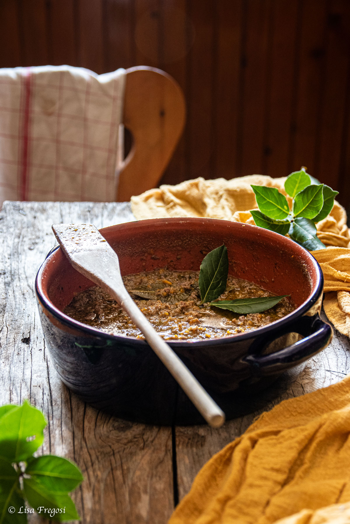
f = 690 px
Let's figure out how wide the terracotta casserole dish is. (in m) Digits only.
0.228
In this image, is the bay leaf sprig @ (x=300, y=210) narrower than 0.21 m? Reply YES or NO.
YES
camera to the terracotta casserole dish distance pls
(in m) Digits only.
0.532
